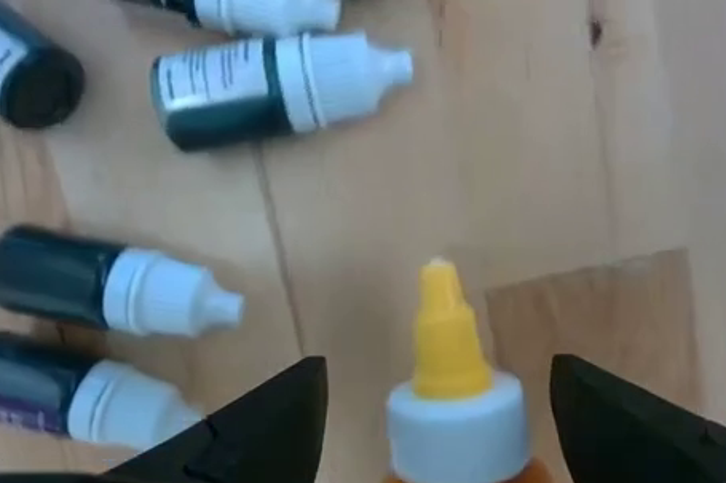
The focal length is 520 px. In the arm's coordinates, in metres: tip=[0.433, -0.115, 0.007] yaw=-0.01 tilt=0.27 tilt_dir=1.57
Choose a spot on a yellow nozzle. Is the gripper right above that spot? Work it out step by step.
Yellow nozzle: at (450, 367)
Spot straight below the gripper: (443, 381)
Offset right in the picture ~ 0.000 m
Offset up in the picture ~ 0.007 m
Picture right, in the arm's axes = (cos(yaw), sin(yaw)) = (cos(-0.01), sin(-0.01)) = (1.000, -0.010)
Picture up, in the arm's axes = (-sin(yaw), cos(yaw)) = (0.010, 1.000)
Move = offset right * picture right + offset up * picture up = 0.000 * (1.000, -0.010) + 0.007 * (0.010, 1.000) = (0.000, 0.007) m
Target = tip + move = (0.433, -0.115) + (0.000, 0.007) = (0.433, -0.108) m
Length of the move = sqrt(0.000**2 + 0.007**2) = 0.007 m
Lined up (within 0.02 m)? 0.007 < 0.02, so yes
